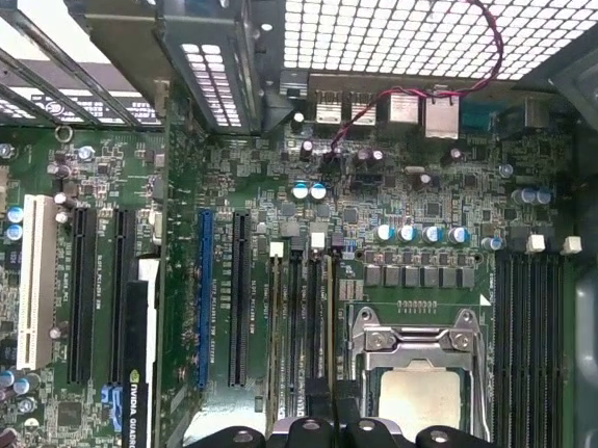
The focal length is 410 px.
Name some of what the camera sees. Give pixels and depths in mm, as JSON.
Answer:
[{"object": "processor socket", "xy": [420, 370], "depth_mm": 213}]

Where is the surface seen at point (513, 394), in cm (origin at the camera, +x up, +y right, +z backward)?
(-9.4, 11.8, -21.9)

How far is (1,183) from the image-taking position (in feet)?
0.694

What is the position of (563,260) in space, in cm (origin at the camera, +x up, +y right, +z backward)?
(-2.0, 14.6, -22.3)

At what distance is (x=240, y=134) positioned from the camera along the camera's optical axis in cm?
22.5

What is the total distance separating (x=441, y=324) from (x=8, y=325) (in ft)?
0.746

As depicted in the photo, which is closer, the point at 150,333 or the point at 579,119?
the point at 150,333

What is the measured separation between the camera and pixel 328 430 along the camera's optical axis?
11.0 cm

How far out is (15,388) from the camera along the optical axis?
20.1cm

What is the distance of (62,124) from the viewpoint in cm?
21.7

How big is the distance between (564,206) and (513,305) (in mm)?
64

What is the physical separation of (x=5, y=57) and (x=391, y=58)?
0.479 ft

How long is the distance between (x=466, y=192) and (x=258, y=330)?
137mm

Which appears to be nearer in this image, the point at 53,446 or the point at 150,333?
the point at 150,333

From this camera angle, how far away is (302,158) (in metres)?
0.226

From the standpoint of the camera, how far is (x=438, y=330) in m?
0.218

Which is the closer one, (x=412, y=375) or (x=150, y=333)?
(x=150, y=333)

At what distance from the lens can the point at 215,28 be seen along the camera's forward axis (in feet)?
0.395
